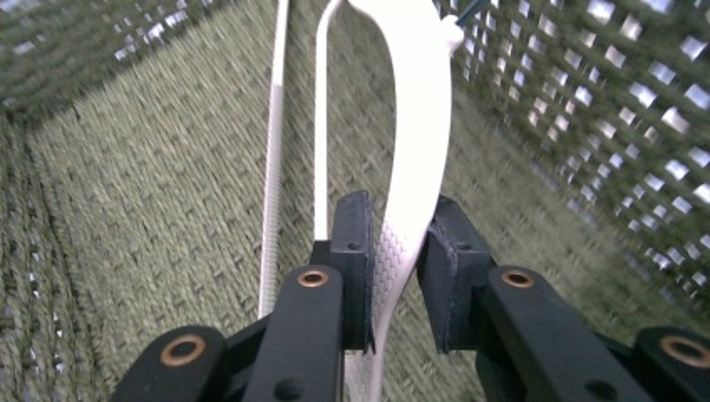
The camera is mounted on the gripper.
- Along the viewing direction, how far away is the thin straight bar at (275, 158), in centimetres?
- I'd estimate 21.9 cm.
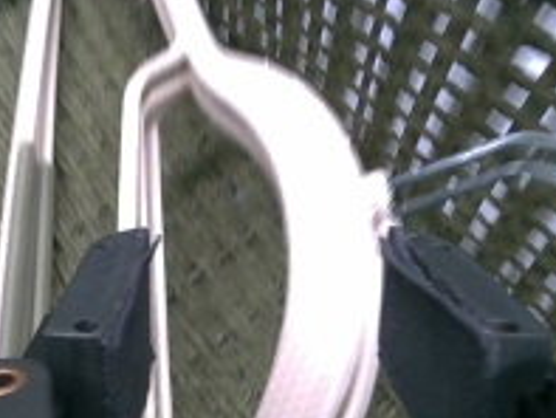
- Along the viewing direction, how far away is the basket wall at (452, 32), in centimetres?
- I'd estimate 16.7 cm.
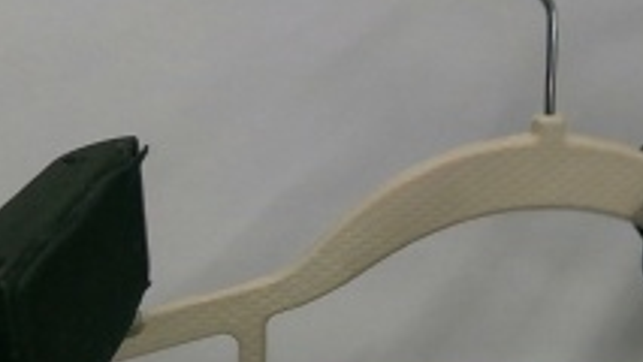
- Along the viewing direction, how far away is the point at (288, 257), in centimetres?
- I'd estimate 25.0 cm.
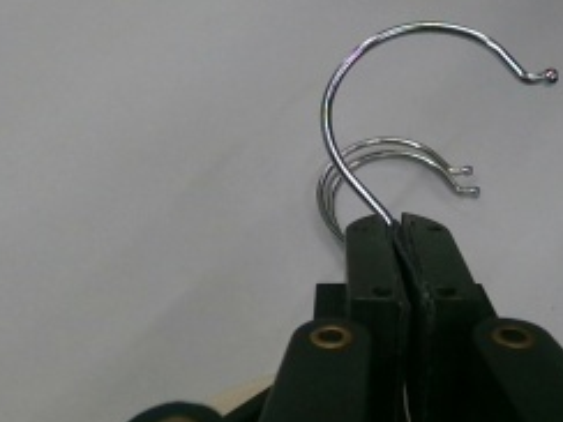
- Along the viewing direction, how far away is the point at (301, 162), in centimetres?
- I'd estimate 18.1 cm.
